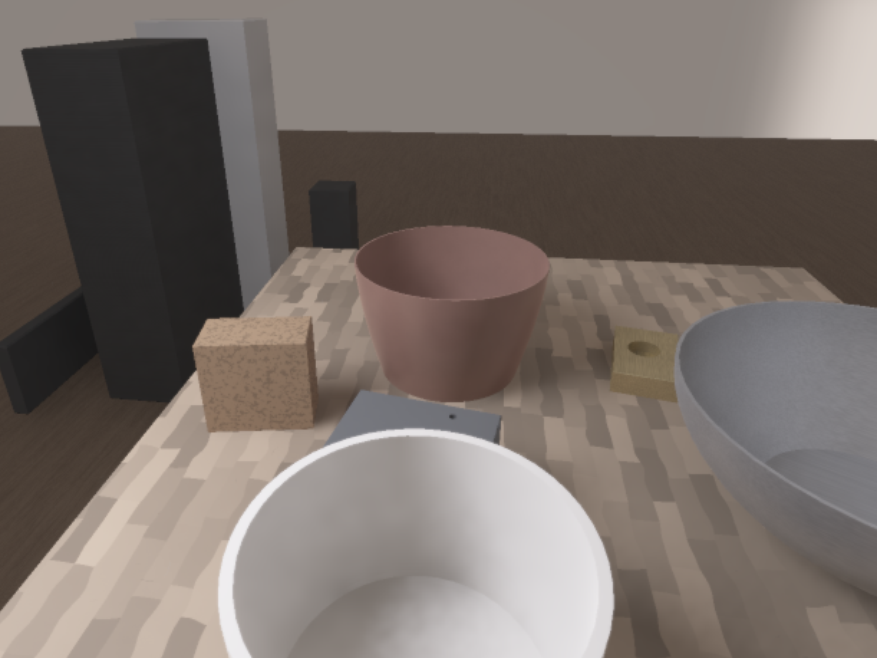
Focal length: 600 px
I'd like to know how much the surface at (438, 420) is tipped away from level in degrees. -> Roughly 0°.
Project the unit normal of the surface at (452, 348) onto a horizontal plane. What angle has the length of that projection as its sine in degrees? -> Roughly 79°.
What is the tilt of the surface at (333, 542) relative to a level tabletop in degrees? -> Roughly 86°.
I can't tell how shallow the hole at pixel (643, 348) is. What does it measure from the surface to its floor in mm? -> Roughly 9 millimeters.
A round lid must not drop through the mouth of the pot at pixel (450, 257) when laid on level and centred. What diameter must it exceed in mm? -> Roughly 145 millimeters.
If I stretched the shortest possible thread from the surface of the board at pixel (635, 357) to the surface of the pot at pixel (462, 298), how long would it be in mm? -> Roughly 66 millimeters.
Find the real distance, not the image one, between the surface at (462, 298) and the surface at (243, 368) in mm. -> Roughly 218 millimeters.
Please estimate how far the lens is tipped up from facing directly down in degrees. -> Roughly 61°.
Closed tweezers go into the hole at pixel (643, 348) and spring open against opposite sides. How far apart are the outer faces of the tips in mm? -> Roughly 25 millimeters.
